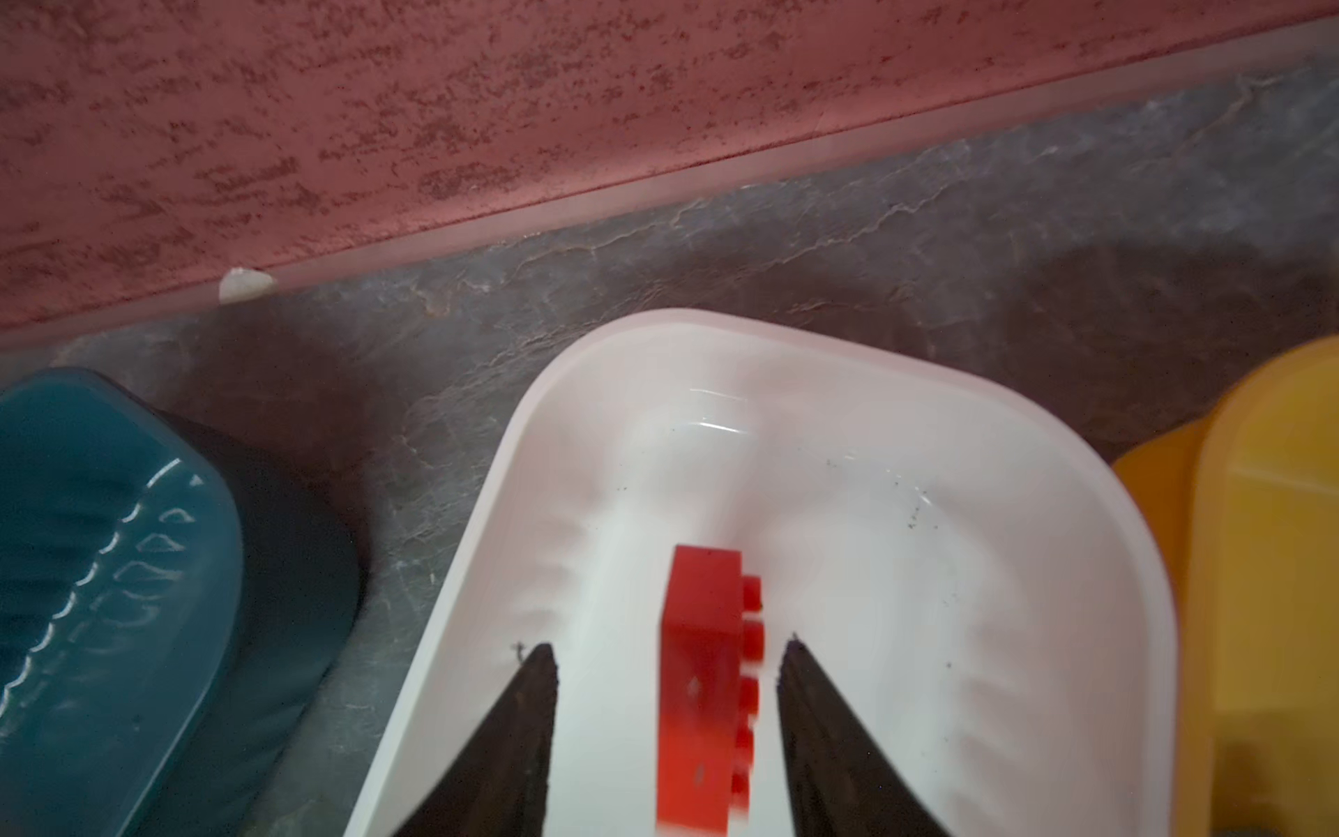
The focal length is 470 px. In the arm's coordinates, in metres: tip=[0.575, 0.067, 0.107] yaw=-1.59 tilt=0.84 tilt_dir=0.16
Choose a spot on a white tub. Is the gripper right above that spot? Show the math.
White tub: at (796, 447)
Spot straight below the gripper: (661, 670)
Gap right in the image: about 0.040 m
Gap up in the image: about 0.063 m
Image right, in the arm's axes = (cos(yaw), sin(yaw)) = (cos(-1.59), sin(-1.59)) = (-0.019, -1.000)
Image up, in the arm's axes = (-sin(yaw), cos(yaw)) = (1.000, -0.019)
Move = gap right * image right + gap up * image up = 0.040 * (-0.019, -1.000) + 0.063 * (1.000, -0.019) = (0.062, -0.041) m
Target = tip + move = (0.575, 0.067) + (0.062, -0.041) = (0.637, 0.026) m
Length of the move = sqrt(0.062^2 + (-0.041)^2) = 0.074 m
Lined up (within 0.02 m)? 0.074 >= 0.02, so no
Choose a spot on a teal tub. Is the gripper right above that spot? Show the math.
Teal tub: at (109, 580)
Spot straight below the gripper: (661, 670)
Gap right in the image: about -0.274 m
Gap up in the image: about 0.021 m
Image right, in the arm's axes = (cos(yaw), sin(yaw)) = (cos(-1.59), sin(-1.59)) = (-0.019, -1.000)
Image up, in the arm's axes = (-sin(yaw), cos(yaw)) = (1.000, -0.019)
Move = gap right * image right + gap up * image up = -0.274 * (-0.019, -1.000) + 0.021 * (1.000, -0.019) = (0.026, 0.274) m
Target = tip + move = (0.575, 0.067) + (0.026, 0.274) = (0.601, 0.341) m
Length of the move = sqrt(0.026^2 + 0.274^2) = 0.275 m
Lined up (within 0.02 m)? 0.275 >= 0.02, so no
